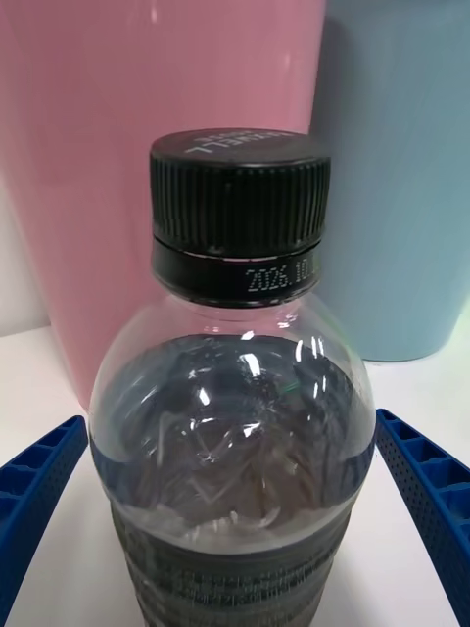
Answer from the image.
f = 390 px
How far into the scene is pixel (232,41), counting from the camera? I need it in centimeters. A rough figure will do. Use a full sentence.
Pixel (232,41) is at a depth of 12 cm.
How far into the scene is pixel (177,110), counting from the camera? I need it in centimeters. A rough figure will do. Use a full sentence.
Pixel (177,110) is at a depth of 13 cm.
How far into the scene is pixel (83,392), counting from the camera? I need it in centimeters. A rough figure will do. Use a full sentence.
Pixel (83,392) is at a depth of 24 cm.
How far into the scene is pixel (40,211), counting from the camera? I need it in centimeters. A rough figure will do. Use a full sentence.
Pixel (40,211) is at a depth of 16 cm.
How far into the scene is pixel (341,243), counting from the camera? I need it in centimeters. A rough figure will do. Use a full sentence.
Pixel (341,243) is at a depth of 25 cm.
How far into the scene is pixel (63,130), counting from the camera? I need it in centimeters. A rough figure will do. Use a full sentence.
Pixel (63,130) is at a depth of 13 cm.
